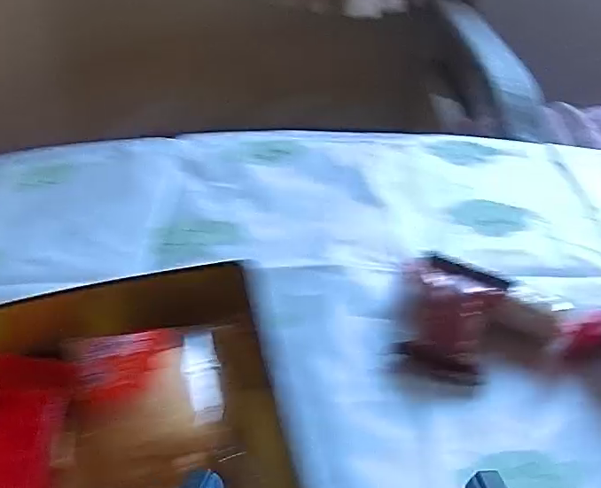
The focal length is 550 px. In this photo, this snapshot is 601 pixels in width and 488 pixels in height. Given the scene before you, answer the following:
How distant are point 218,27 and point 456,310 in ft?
3.959

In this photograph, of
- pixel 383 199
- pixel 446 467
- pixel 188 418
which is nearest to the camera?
pixel 188 418

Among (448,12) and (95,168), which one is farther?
(448,12)

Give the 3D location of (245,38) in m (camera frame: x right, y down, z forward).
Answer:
(-0.141, -0.520, 1.299)

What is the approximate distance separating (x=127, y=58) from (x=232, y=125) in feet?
1.136

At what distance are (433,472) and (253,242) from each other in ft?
0.633

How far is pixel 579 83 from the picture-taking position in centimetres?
99.1

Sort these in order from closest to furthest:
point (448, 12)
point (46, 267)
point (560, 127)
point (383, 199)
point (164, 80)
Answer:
point (46, 267) < point (383, 199) < point (560, 127) < point (448, 12) < point (164, 80)

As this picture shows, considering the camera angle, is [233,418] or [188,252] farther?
[188,252]

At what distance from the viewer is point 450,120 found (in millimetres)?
972

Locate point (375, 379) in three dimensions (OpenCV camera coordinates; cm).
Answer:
(3.8, 6.9, 27.0)

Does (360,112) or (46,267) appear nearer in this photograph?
(46,267)

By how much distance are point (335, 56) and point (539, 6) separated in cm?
53.1

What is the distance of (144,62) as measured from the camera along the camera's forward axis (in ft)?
4.442

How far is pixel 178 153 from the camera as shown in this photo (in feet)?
1.518

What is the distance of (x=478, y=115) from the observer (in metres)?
1.005

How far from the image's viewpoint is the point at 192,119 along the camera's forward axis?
144.4 cm

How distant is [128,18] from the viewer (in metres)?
1.280

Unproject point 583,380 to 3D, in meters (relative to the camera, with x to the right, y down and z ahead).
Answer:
(0.158, 0.072, 0.267)

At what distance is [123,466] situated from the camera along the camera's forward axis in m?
0.189

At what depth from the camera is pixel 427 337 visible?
0.271 meters

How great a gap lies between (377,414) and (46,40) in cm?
145.9

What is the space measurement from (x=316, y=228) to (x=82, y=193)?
20.1 cm
